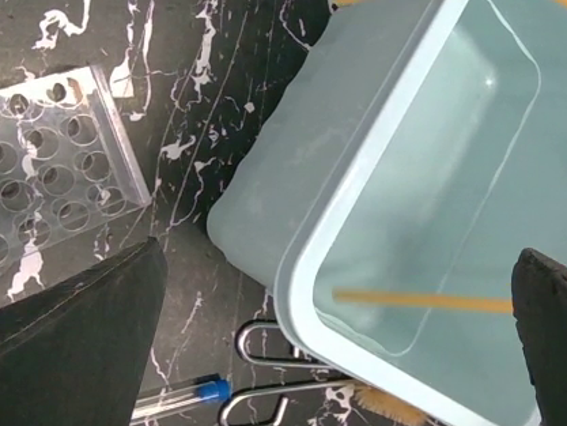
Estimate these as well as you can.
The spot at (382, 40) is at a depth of 11.6 inches.
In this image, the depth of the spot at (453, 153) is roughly 18.3 inches.
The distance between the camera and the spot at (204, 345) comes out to 15.1 inches.
